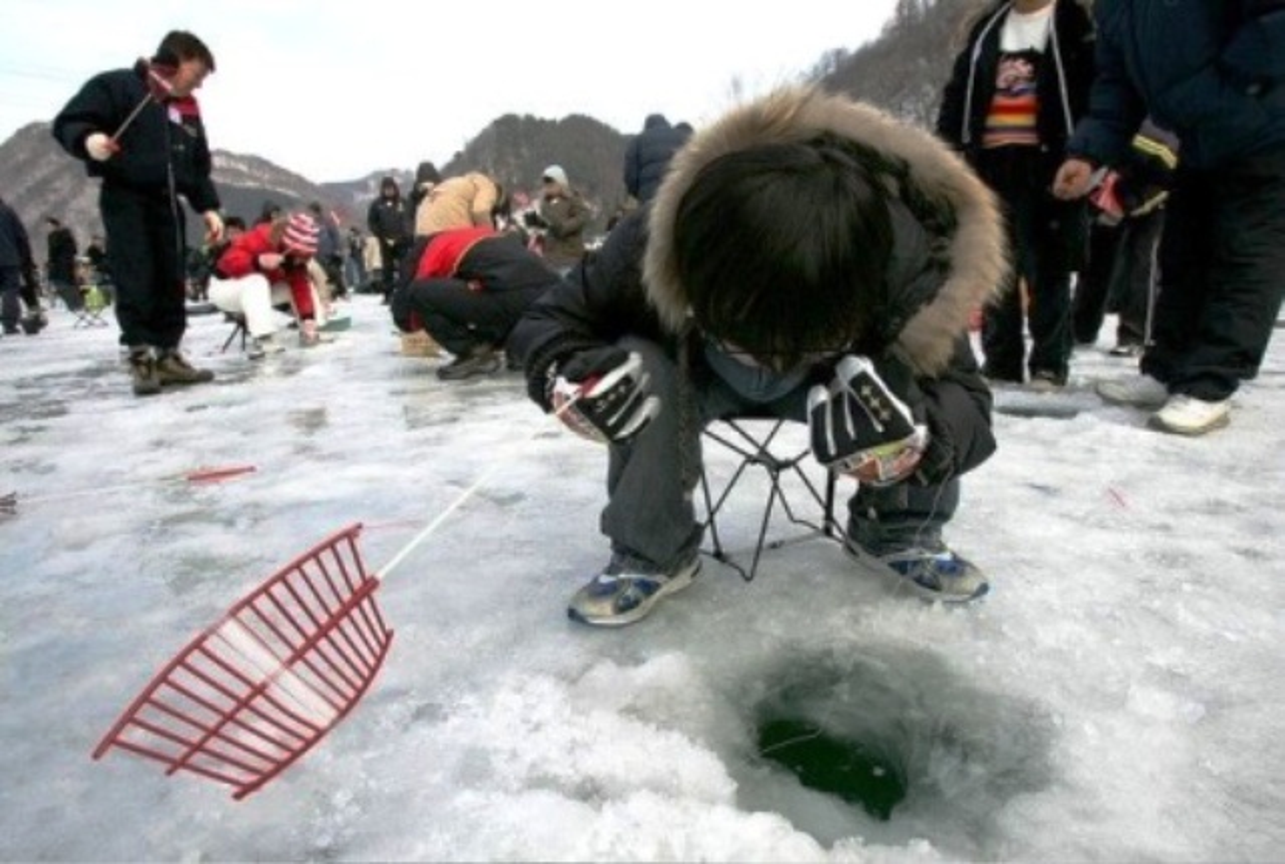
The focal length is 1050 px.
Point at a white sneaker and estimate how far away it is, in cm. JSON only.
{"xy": [627, 591], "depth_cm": 192.3}
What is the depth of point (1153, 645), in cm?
177.0
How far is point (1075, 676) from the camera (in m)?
1.70
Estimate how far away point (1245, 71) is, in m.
2.60
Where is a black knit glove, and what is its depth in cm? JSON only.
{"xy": [603, 394], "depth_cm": 173.3}
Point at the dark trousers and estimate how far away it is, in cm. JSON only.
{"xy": [1033, 268], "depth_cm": 362.4}
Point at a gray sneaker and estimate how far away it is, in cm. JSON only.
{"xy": [928, 571], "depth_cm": 198.1}
